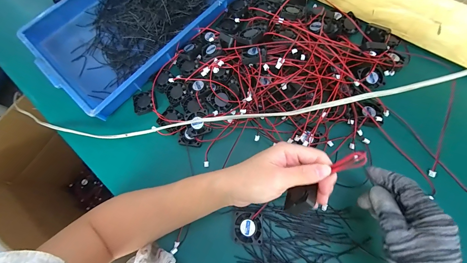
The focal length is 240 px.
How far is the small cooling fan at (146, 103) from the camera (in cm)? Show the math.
Edge pixels: (132, 103), (157, 103)
Real size: about 4.5 cm
Size in the image = 157 - 132 = 25 px
Depth = focal length * real size / size in the image = 240 * 4.5 / 25 = 43.2 cm
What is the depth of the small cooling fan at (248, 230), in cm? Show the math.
Edge pixels: (248, 212), (248, 244)
Real size: about 4.6 cm
Size in the image = 244 - 212 = 32 px
Depth = focal length * real size / size in the image = 240 * 4.6 / 32 = 34.5 cm
